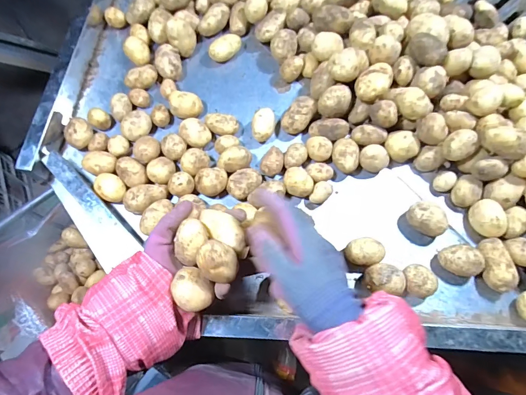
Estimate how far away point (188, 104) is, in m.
0.522
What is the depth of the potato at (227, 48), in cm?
57.0
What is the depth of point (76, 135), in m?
0.517
